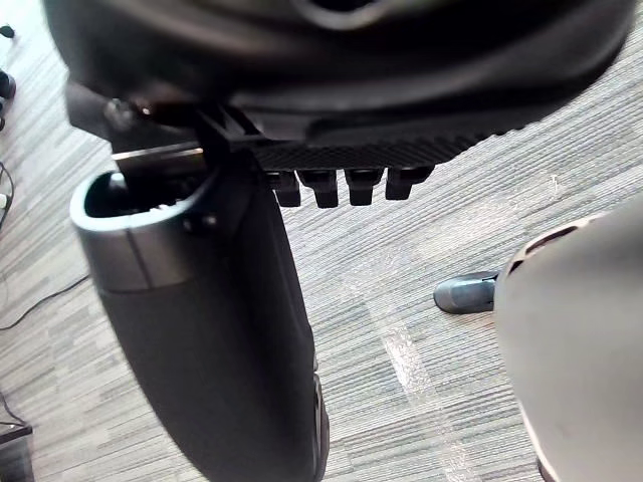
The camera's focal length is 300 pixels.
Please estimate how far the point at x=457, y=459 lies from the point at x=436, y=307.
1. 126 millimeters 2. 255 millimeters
2
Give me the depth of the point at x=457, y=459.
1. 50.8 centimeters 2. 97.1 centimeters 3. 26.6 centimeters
1
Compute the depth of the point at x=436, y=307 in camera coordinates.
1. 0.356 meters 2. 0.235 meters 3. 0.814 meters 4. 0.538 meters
4
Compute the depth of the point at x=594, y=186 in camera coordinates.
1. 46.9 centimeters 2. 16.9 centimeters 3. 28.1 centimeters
1
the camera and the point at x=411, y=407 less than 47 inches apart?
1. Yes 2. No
1
